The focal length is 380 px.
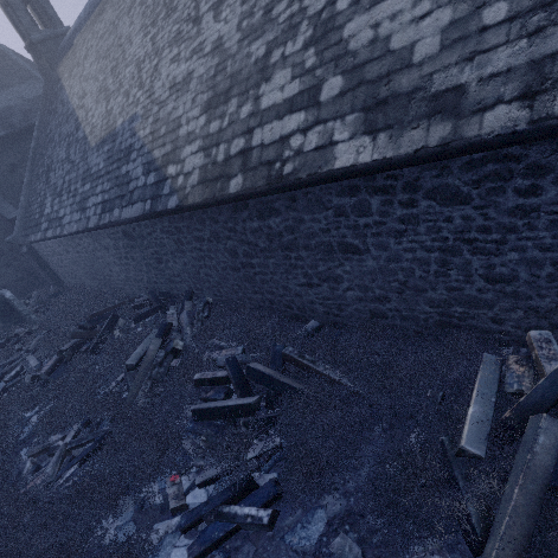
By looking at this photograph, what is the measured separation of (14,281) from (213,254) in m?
17.6

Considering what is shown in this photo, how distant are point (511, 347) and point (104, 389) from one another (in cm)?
824

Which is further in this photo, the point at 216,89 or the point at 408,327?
the point at 216,89

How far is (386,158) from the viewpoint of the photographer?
4.01m

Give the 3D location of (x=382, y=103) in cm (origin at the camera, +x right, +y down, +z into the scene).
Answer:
(112, -185, 423)

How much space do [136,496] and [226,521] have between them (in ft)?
5.99

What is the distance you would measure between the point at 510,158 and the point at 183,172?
5687 millimetres

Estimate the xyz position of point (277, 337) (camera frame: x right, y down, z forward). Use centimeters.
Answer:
(-1, 108, 679)

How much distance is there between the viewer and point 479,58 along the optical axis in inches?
138

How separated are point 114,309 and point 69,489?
7040 millimetres

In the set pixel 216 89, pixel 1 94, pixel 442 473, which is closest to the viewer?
pixel 442 473

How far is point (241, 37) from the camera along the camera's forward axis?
682 centimetres

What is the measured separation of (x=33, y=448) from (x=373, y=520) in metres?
7.24

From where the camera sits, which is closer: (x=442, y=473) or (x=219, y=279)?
(x=442, y=473)

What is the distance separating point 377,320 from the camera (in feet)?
19.4

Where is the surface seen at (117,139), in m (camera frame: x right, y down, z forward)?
(-4.21, -3.59, 10.72)

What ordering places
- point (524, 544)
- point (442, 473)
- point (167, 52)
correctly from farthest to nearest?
1. point (167, 52)
2. point (442, 473)
3. point (524, 544)

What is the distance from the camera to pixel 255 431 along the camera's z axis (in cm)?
520

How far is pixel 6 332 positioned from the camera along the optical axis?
1604 cm

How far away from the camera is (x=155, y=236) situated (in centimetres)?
931

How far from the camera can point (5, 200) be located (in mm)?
20175

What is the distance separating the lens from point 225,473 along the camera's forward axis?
4640 millimetres

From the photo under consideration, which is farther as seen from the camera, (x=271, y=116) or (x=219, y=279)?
(x=219, y=279)
